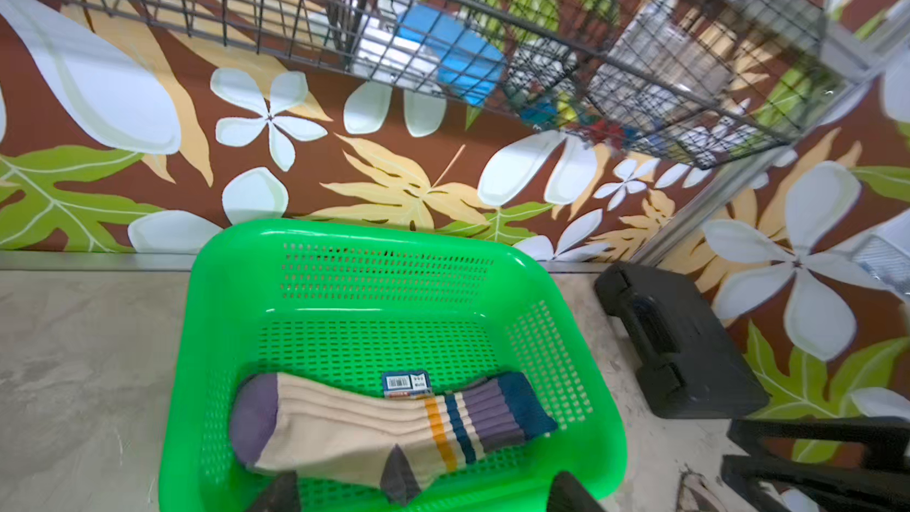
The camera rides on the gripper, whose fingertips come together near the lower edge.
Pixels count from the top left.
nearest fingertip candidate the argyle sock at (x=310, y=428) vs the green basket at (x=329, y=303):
The argyle sock
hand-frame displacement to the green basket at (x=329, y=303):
111 mm to the left, 109 mm down, 298 mm forward
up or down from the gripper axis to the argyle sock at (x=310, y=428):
Down
